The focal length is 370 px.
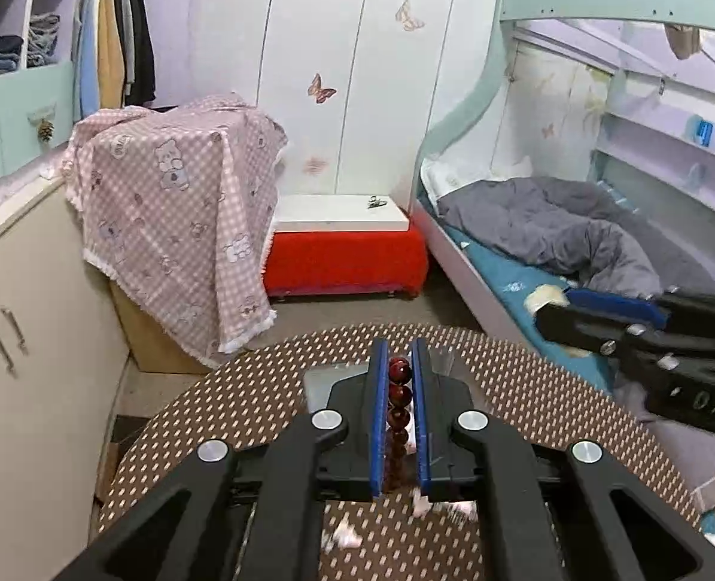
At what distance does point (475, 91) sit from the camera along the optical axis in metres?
1.496

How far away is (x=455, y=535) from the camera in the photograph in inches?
9.62

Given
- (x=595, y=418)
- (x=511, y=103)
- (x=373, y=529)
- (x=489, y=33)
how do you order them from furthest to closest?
(x=511, y=103) → (x=489, y=33) → (x=595, y=418) → (x=373, y=529)

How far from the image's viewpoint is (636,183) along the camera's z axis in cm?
156.3

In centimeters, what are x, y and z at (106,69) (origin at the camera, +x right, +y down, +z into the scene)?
(-79.9, -63.9, 78.6)

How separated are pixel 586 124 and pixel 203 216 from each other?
2.023m

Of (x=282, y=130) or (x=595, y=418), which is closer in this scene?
(x=595, y=418)

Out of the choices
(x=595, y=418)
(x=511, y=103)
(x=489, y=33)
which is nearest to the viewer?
(x=595, y=418)

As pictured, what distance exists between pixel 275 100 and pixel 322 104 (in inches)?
8.20

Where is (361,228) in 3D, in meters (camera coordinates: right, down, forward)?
(0.016, -0.249, 1.489)

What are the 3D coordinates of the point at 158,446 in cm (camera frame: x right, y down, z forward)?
(-18.7, 14.6, 28.6)

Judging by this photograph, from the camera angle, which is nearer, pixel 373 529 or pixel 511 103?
pixel 373 529

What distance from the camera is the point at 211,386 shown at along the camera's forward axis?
0.357 m

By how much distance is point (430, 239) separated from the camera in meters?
1.589

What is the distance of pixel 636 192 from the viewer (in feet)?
5.152

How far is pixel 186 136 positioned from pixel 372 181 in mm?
1053

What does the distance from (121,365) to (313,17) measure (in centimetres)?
152.0

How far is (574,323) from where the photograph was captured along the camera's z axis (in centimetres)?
13.6

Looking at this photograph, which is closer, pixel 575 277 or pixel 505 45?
pixel 575 277

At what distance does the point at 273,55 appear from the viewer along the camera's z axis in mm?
1288

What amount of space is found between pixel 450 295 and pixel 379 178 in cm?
66.3

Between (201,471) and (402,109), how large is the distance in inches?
67.15

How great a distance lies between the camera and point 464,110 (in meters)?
1.545
